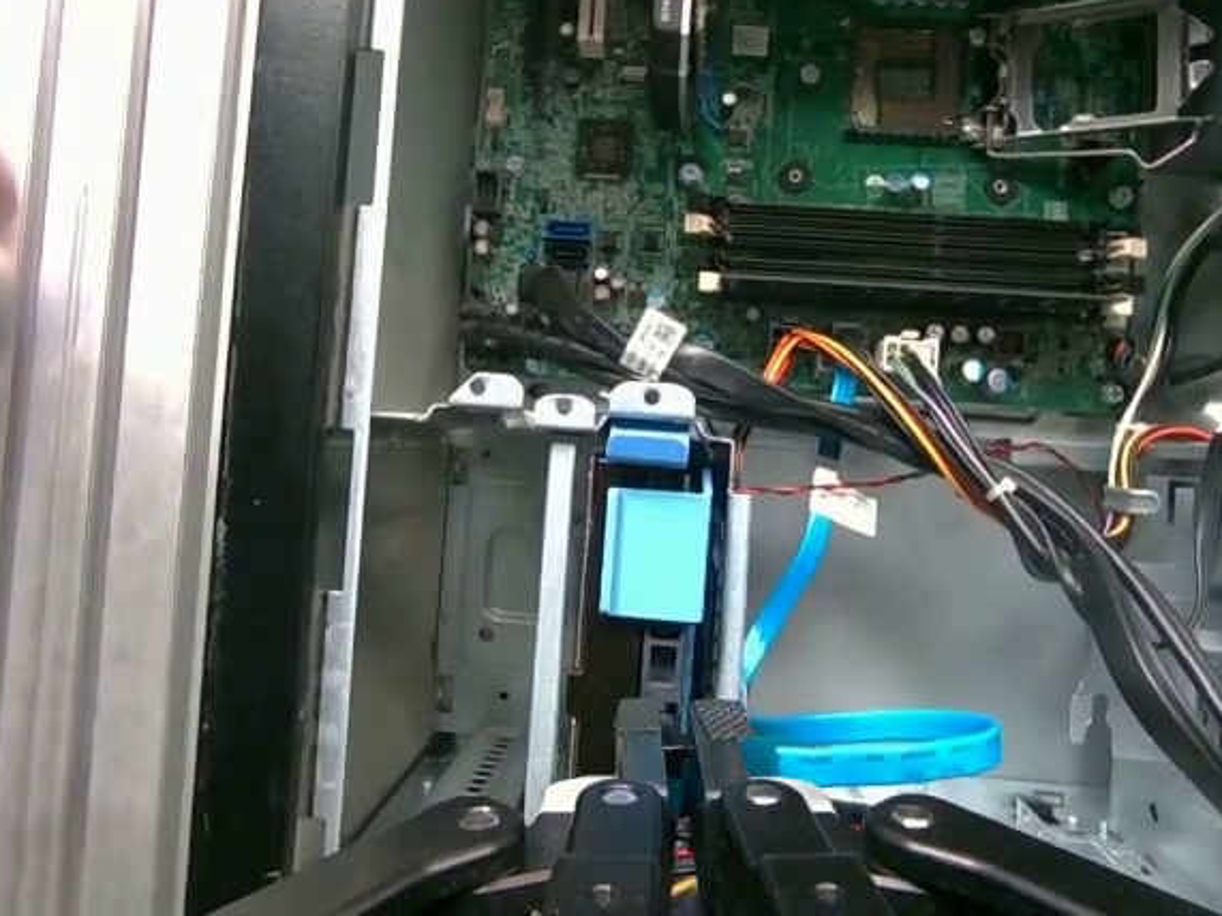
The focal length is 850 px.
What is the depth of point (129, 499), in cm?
34.4
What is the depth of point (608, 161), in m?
0.317
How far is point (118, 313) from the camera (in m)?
0.349
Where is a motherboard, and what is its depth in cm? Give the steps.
Location: (752, 125)
Opposite edges: (482, 98), (1137, 158)
Apparent span = sqrt((1137 - 482)**2 + (158 - 98)**2) = 658 px
Real span ~ 24.0 cm
Depth = focal length * real span / apparent span = 850 * 24.0 / 658 = 31.0 cm
